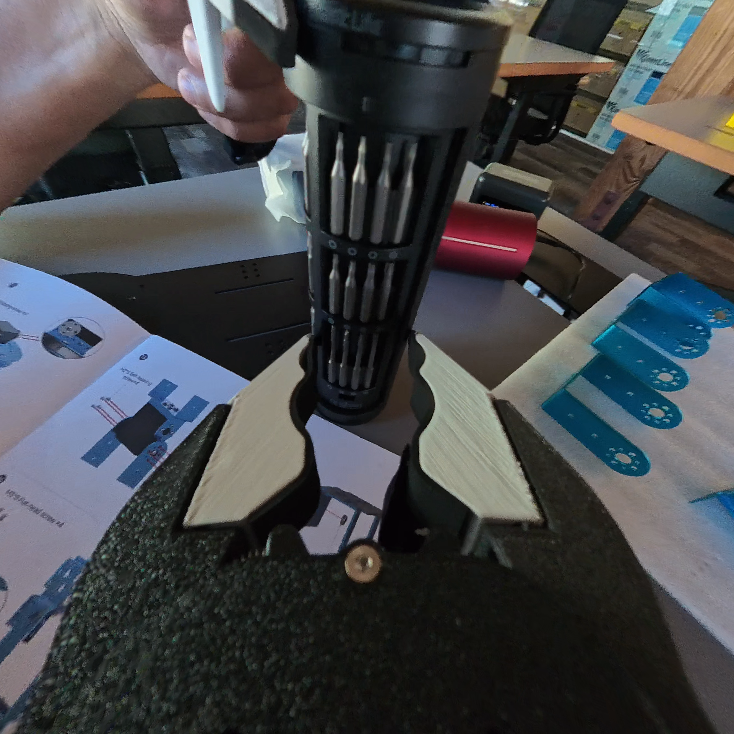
Work out whether the red cylinder located at (484,242) or the spot at pixel (271,453) is the more distant one.

the red cylinder located at (484,242)

Check whether the distance from the camera to the spot at pixel (187,452) exceeds 110 mm. Reply YES or NO.

NO

For this image, is the spot at pixel (278,260) less than 550 mm away from the camera? Reply YES or NO.

YES

Farther one, the spot at pixel (426,396) or the spot at pixel (618,5)?

the spot at pixel (618,5)

I'm checking: the spot at pixel (595,84) further than 1300 mm from the camera? Reply YES or NO.

YES

Find the depth of the spot at pixel (359,46). Answer in mm. A rough figure will do.

63 mm

